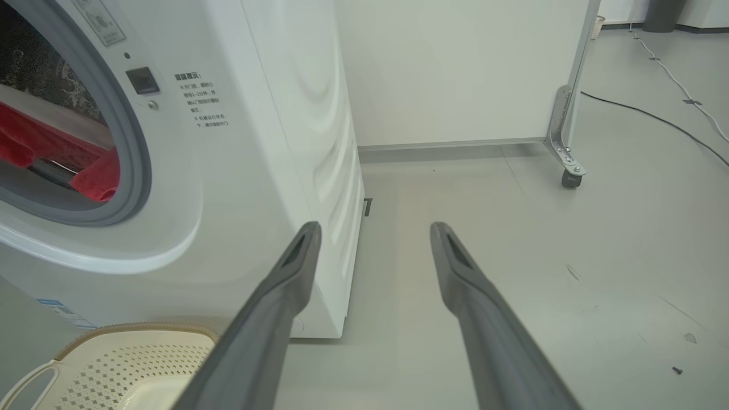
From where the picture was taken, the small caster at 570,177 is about 73.1 cm away.
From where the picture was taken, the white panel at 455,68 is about 75.4 cm away.
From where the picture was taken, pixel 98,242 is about 39.4 cm away.
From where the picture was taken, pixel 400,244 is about 69.6 cm away.
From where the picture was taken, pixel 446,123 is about 85.1 cm away.
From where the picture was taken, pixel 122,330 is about 43.1 cm away.
